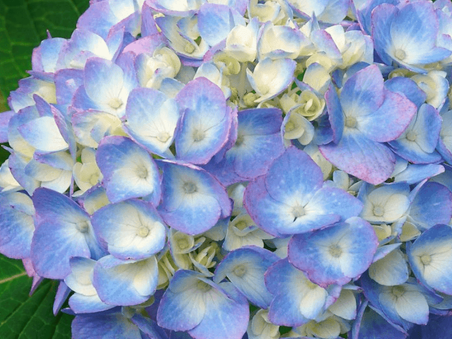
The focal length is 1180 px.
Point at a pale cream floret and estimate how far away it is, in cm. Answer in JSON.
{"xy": [87, 170], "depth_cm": 33.6}
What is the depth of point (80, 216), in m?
0.334
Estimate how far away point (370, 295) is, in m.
0.328
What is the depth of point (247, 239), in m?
0.327
